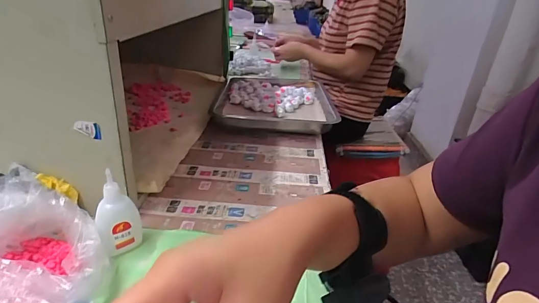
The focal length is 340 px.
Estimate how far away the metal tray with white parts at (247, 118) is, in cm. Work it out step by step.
Edges: (211, 107), (339, 116)
Actual size ≈ 27.7 cm
Size in the image = √((339 - 211)² + (116 - 107)²) = 128 px
Distance from the camera = focal length × actual size / size in the image = 340 × 27.7 / 128 = 73.6 cm
